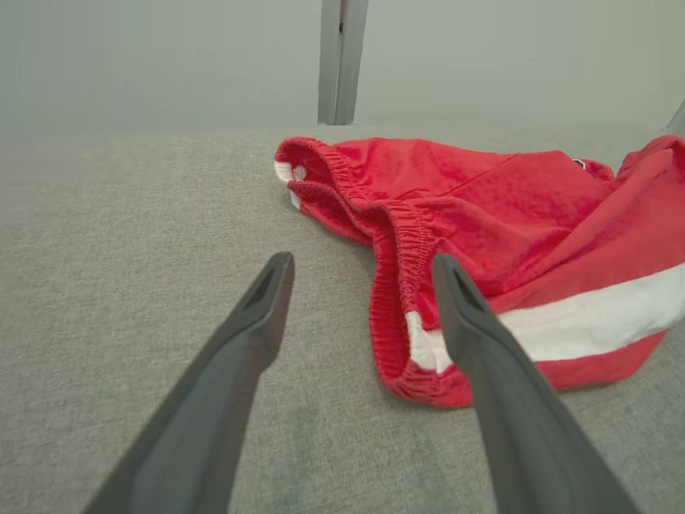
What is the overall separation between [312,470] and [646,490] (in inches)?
5.82

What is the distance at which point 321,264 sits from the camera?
0.214 m

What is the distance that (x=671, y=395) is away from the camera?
177 millimetres

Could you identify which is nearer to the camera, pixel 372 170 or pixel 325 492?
pixel 325 492

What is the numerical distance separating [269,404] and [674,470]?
0.191 m

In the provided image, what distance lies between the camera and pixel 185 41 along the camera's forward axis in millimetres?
534

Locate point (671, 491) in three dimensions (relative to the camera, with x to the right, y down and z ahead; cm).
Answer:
(14.9, 10.7, 14.8)

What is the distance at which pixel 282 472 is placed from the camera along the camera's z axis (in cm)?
13.9

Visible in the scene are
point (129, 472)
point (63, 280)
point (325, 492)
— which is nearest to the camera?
point (129, 472)

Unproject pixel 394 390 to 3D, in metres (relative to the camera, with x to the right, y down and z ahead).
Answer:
(0.023, 0.058, 0.151)

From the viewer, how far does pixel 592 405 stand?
16.9cm

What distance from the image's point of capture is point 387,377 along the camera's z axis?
0.503 ft

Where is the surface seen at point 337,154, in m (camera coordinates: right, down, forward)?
(-0.003, -0.067, 0.224)

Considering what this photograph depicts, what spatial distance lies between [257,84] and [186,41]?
0.405 ft

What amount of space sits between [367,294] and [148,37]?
1.867ft

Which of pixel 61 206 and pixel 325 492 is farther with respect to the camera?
pixel 61 206

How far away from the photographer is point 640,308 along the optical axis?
0.181m

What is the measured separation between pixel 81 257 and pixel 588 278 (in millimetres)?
286

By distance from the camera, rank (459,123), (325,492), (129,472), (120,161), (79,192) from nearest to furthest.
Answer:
1. (129,472)
2. (325,492)
3. (79,192)
4. (120,161)
5. (459,123)

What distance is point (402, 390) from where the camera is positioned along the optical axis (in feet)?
0.490

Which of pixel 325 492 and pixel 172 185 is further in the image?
pixel 172 185

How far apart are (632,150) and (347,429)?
0.501 m

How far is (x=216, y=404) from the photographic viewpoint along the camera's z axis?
6.5cm
